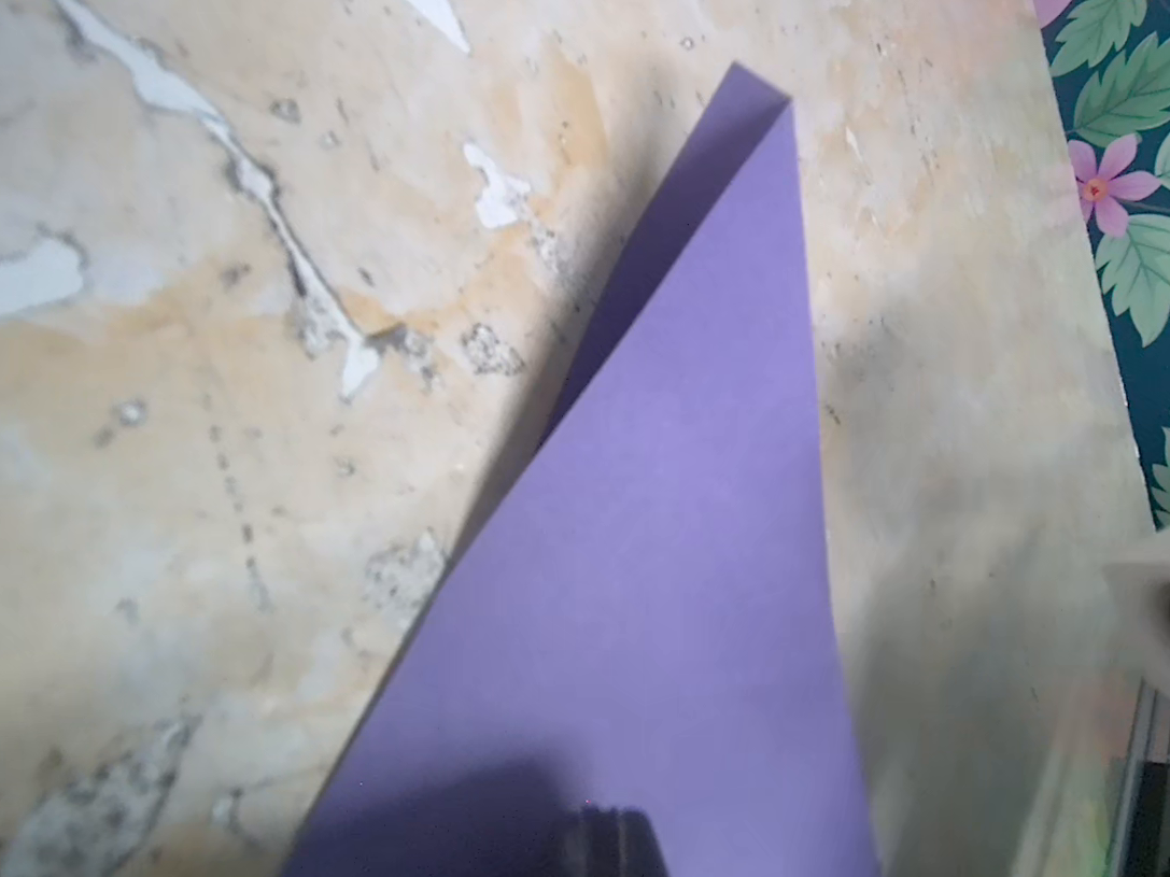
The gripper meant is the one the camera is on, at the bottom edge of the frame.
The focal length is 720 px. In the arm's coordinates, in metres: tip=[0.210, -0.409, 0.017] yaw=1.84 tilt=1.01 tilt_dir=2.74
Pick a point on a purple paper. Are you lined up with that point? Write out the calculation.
Purple paper: at (619, 665)
Spot straight below the gripper: (572, 834)
Error right in the image: about 0.004 m
Error up in the image: about 0.021 m
Image right, in the arm's axes = (cos(yaw), sin(yaw)) = (cos(1.84), sin(1.84)) = (-0.266, 0.964)
Image up, in the arm's axes = (-sin(yaw), cos(yaw)) = (-0.964, -0.266)
Move = error right * image right + error up * image up = 0.004 * (-0.266, 0.964) + 0.021 * (-0.964, -0.266) = (-0.021, -0.002) m
Goal = tip + move = (0.210, -0.409) + (-0.021, -0.002) = (0.189, -0.411) m
Distance to move = sqrt((-0.021)^2 + (-0.002)^2) = 0.021 m
Lined up (within 0.02 m)? 0.021 >= 0.02, so no
